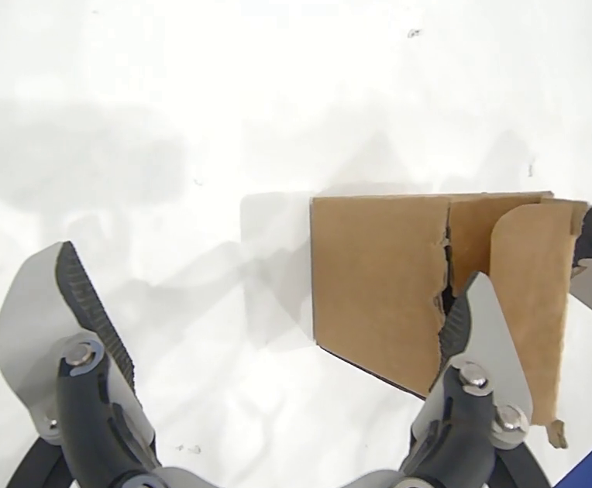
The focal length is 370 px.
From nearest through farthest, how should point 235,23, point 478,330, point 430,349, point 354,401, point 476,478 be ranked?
point 476,478 < point 478,330 < point 430,349 < point 235,23 < point 354,401

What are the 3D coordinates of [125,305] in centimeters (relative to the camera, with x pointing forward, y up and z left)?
(15.3, -2.6, 7.3)

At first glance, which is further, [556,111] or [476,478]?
[556,111]

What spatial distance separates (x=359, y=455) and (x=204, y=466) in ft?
0.36

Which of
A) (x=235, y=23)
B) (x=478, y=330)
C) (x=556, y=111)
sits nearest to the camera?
(x=478, y=330)

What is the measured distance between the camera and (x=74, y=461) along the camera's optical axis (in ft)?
0.19

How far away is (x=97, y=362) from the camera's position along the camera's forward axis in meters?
0.07

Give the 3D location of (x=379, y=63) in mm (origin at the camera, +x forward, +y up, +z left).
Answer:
(215, 102, -47)

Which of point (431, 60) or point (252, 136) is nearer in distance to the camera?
point (252, 136)

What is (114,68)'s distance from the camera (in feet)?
0.47

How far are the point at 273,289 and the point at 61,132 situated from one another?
11.6cm

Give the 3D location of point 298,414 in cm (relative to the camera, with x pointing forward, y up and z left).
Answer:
(20.8, -9.8, -0.2)

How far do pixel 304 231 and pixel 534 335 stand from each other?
0.366 feet

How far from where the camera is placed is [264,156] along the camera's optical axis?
182 mm

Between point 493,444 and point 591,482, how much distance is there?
3.648ft

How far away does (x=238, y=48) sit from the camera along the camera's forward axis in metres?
0.17

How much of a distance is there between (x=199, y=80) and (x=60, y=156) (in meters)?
0.07

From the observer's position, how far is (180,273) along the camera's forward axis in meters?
0.17

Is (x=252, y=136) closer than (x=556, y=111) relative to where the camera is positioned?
Yes

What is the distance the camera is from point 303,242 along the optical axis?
0.20 meters

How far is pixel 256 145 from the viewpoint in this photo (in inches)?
7.05

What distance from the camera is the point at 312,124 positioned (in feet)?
0.64

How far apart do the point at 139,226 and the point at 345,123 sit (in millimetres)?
122
